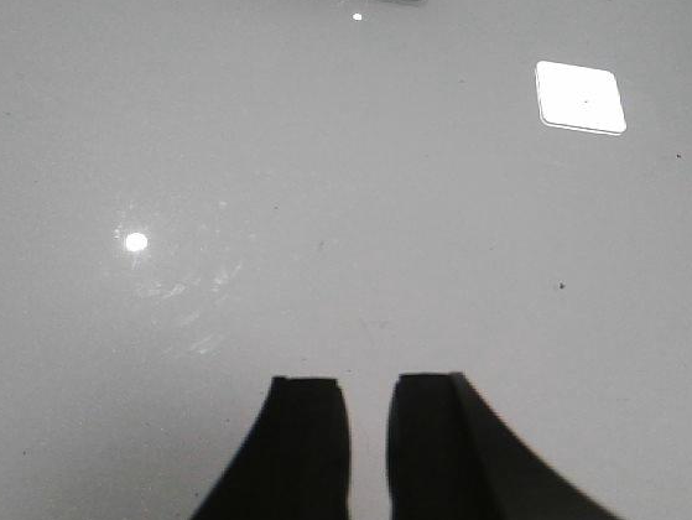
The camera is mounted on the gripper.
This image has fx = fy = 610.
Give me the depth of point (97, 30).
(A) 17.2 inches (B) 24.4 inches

(A) 17.2 inches

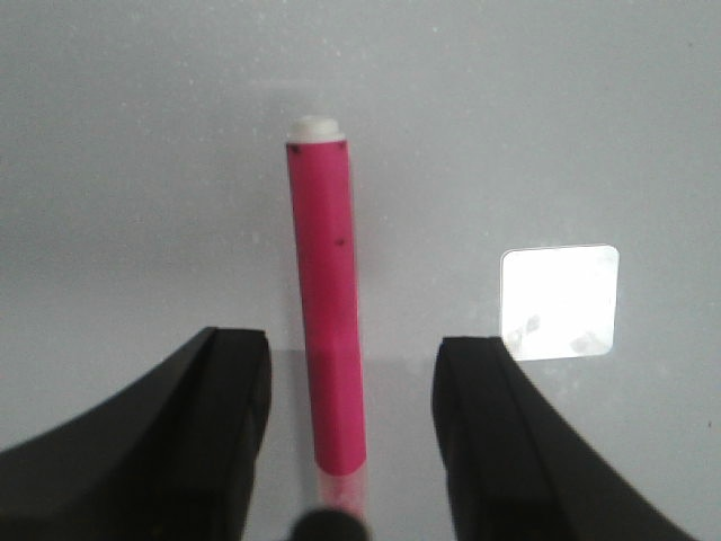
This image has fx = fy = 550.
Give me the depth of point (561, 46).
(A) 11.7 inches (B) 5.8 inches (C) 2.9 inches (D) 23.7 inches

(B) 5.8 inches

